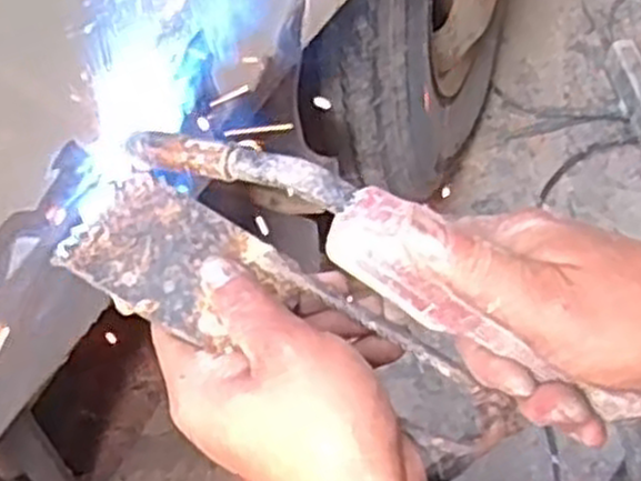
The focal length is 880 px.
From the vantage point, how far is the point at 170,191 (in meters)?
0.433

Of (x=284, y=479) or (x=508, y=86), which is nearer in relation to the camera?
(x=284, y=479)

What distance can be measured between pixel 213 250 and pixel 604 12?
1175mm

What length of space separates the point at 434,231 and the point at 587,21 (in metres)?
1.177

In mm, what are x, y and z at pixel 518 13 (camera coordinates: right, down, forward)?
(322, -369, 1431)

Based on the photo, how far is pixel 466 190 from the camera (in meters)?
1.202

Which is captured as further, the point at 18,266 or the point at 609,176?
the point at 609,176

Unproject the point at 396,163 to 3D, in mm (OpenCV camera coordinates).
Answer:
(77, -78, 891)

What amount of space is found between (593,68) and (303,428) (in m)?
1.140

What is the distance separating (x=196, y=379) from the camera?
0.373m

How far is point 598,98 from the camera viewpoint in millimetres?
1305

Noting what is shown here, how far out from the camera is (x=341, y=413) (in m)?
0.345

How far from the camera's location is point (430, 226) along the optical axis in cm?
35.4

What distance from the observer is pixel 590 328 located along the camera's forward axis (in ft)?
1.100

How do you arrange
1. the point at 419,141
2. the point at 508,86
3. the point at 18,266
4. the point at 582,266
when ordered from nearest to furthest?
1. the point at 582,266
2. the point at 18,266
3. the point at 419,141
4. the point at 508,86

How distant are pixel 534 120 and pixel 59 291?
985 mm

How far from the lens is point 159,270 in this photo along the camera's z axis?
0.413 meters

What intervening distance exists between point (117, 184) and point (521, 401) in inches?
8.50

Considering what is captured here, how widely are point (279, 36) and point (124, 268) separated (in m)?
0.214

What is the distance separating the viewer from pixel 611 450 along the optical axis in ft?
3.255

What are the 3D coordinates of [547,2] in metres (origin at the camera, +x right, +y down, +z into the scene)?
(0.373, -0.391, 1.447)

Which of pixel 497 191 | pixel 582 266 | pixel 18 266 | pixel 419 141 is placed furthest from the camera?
pixel 497 191

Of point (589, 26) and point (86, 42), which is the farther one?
point (589, 26)
